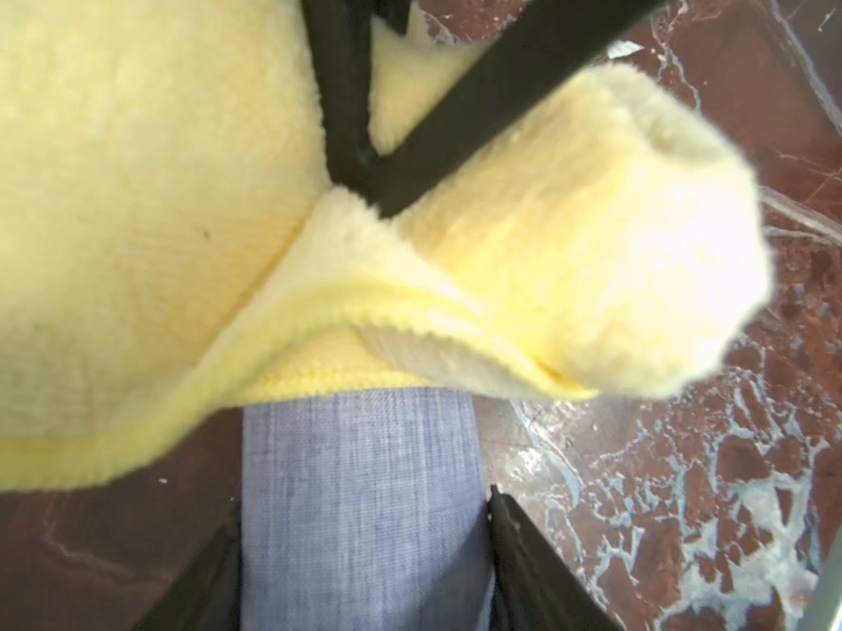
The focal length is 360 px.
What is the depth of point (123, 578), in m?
0.11
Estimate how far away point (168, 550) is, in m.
0.11
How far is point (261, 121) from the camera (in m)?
0.07
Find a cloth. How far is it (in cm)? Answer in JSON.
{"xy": [367, 542], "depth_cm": 7.2}
